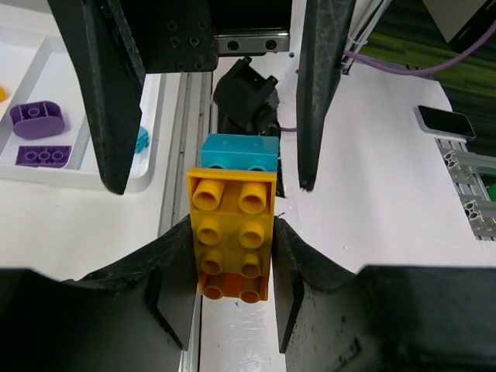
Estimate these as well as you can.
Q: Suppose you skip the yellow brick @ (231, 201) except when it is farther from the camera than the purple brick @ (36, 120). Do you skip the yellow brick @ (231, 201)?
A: Yes
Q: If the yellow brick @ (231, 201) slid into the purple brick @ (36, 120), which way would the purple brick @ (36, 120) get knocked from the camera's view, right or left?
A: Left
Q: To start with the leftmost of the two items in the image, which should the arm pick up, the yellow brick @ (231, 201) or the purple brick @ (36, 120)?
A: The purple brick
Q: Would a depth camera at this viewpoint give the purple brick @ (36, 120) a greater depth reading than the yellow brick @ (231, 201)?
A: Yes
